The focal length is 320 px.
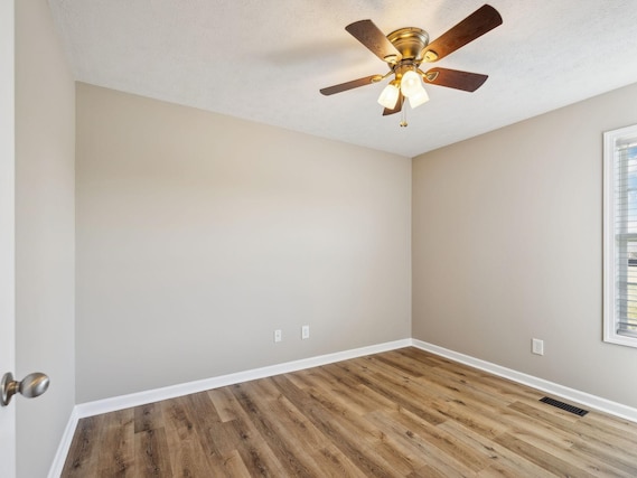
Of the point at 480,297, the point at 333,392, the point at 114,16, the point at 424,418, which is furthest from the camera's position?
the point at 480,297

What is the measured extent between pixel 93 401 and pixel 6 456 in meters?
2.03

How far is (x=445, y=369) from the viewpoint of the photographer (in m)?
3.26

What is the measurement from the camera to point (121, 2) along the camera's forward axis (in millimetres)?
1641

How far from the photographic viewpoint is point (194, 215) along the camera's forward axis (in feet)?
9.10

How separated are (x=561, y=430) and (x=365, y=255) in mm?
2260

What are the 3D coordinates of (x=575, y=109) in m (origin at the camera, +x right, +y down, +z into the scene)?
(2.13, -1.08, 2.60)

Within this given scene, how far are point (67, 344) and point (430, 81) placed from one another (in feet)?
9.25

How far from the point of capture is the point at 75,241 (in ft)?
7.65

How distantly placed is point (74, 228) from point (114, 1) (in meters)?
1.51

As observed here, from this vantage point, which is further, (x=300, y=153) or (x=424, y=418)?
(x=300, y=153)

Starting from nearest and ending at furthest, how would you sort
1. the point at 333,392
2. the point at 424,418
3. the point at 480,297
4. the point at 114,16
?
the point at 114,16, the point at 424,418, the point at 333,392, the point at 480,297

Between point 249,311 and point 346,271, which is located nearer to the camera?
point 249,311

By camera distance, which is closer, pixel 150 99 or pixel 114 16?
pixel 114 16

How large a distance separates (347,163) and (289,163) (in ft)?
2.50

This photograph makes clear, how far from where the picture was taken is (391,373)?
10.5ft

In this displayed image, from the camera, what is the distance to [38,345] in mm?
1469

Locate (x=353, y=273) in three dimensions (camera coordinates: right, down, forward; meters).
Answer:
(0.40, 0.40, 3.68)

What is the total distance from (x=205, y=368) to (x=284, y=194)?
70.0 inches

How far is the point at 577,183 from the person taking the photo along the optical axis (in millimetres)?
2602

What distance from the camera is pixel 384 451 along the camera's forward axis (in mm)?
1990

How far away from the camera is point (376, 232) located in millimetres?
3884

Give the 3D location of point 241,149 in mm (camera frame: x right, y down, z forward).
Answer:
(-727, -845, 3005)
